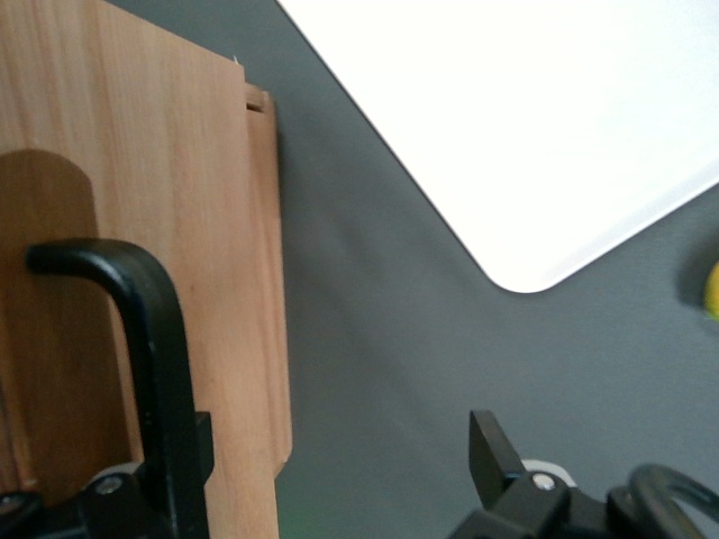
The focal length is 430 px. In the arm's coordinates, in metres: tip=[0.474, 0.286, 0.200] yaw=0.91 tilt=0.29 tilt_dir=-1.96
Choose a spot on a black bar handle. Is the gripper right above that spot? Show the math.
Black bar handle: at (152, 338)
Where the gripper would land: (427, 280)
Gap right in the image ~ -0.026 m
Gap up in the image ~ 0.048 m, after correcting for the viewing angle (in raw pixels, the point is below the landing spot)
Image right, in the arm's axes = (cos(yaw), sin(yaw)) = (cos(0.91), sin(0.91)) = (0.614, 0.790)
Image up, in the arm's axes = (-sin(yaw), cos(yaw)) = (-0.790, 0.614)
Move = gap right * image right + gap up * image up = -0.026 * (0.614, 0.790) + 0.048 * (-0.790, 0.614) = (-0.054, 0.009) m
Goal = tip + move = (0.474, 0.286) + (-0.054, 0.009) = (0.420, 0.295) m
Length of the move = sqrt((-0.054)**2 + 0.009**2) = 0.055 m
Lined up (within 0.02 m)? 0.055 >= 0.02, so no
